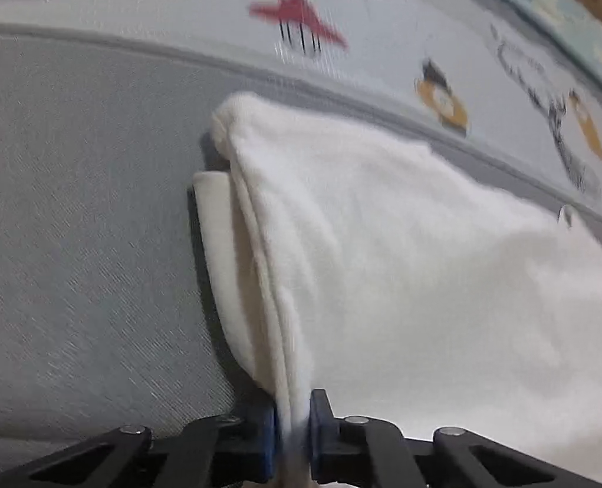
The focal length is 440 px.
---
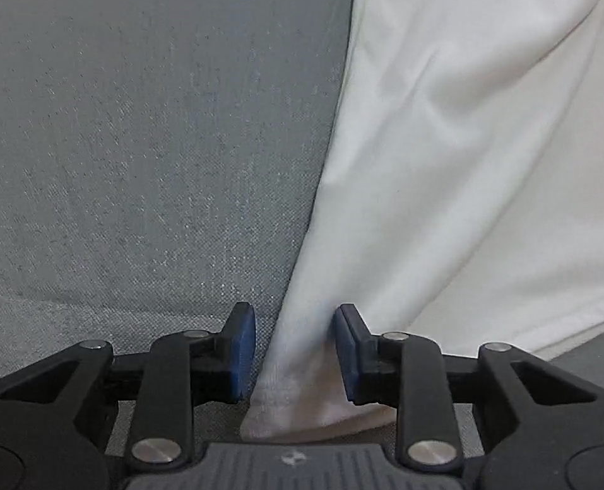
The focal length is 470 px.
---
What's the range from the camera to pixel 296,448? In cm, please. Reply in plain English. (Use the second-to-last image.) From where the picture was taken, pixel 296,448 is about 13.1 centimetres away.
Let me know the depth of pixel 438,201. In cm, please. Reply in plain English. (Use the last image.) The range from the camera to pixel 438,201 is 19.3 centimetres.
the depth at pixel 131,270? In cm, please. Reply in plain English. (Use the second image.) Pixel 131,270 is at a depth of 19.1 centimetres.
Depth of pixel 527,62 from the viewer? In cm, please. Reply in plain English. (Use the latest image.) In camera coordinates, pixel 527,62 has a depth of 21.7 centimetres.
